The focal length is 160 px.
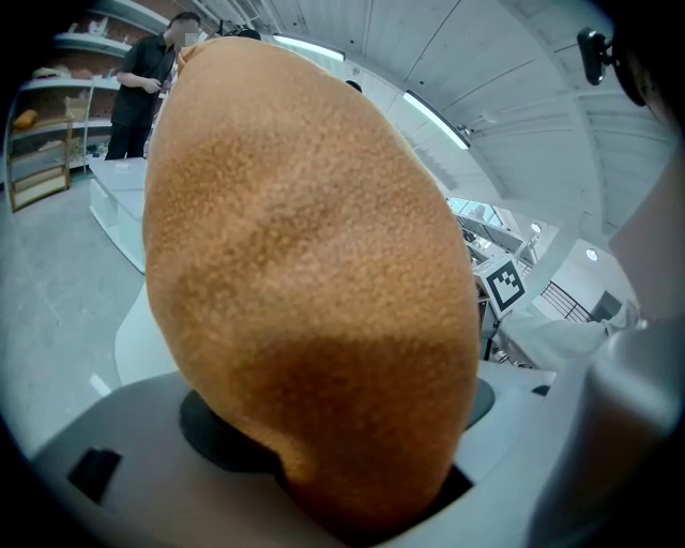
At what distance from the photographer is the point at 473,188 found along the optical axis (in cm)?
297.3

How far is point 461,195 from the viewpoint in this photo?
11.839ft

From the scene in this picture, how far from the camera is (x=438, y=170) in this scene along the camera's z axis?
348.6 cm

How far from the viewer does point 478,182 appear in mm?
2584
